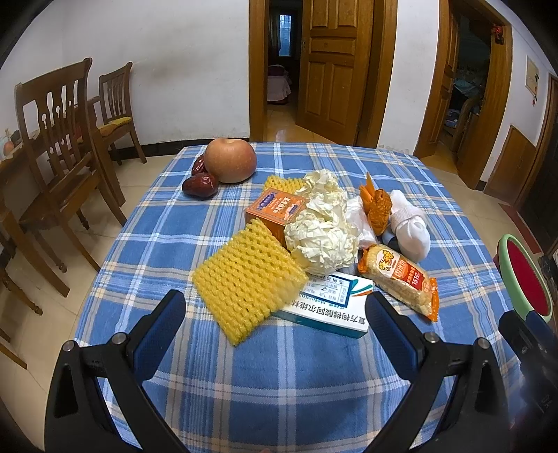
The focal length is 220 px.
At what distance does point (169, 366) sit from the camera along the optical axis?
12.9 centimetres

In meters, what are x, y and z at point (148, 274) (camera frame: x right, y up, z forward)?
(-0.134, -0.046, 0.192)

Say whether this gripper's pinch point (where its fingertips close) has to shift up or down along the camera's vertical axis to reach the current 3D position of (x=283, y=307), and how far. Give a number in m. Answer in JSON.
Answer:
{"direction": "down", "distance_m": 0.024}

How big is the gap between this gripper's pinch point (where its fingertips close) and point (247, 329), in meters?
0.046

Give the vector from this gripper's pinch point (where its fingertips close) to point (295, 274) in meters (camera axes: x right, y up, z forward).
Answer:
(0.014, 0.004, 0.019)

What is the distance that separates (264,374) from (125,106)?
190.2 centimetres

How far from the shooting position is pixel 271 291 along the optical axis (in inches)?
5.89

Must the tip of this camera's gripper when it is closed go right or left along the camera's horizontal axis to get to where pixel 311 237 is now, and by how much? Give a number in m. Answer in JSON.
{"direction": "right", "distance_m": 0.024}

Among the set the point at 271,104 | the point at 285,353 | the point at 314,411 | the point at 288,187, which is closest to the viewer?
the point at 314,411

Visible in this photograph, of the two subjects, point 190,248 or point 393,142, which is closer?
point 190,248

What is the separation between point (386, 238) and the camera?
0.216 metres

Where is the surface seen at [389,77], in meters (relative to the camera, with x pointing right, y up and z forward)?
(0.776, 1.056, 1.039)

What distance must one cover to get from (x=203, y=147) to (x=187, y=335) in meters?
0.377

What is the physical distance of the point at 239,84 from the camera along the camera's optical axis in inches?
47.92

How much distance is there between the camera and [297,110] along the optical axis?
2064mm

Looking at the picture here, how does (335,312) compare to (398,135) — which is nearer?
(335,312)

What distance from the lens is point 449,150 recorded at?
7.217ft

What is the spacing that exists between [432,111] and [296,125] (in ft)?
4.764

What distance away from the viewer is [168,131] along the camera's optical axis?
57.60 inches

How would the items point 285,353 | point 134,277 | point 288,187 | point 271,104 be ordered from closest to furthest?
1. point 285,353
2. point 134,277
3. point 288,187
4. point 271,104

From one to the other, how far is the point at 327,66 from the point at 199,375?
2.129 meters

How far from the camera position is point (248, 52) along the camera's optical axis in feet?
3.416

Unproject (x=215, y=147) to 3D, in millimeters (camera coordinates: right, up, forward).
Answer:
(-83, 113, 269)

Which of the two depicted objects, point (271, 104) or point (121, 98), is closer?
point (121, 98)

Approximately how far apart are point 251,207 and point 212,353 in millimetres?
134

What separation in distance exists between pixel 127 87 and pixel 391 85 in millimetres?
1955

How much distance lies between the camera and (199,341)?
0.490 ft
